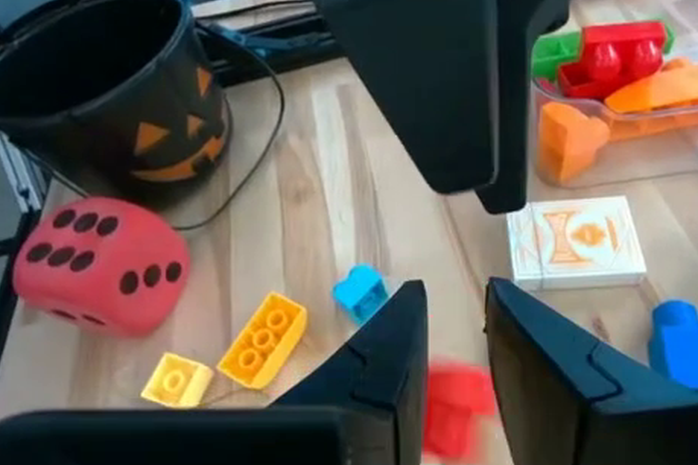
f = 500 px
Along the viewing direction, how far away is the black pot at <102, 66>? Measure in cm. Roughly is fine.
46 cm

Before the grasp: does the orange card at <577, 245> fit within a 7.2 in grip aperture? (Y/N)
Y

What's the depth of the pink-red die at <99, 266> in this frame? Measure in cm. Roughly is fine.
33 cm

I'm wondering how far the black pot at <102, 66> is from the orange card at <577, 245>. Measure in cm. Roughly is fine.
45 cm

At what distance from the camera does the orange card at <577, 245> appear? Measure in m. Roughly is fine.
0.36 m

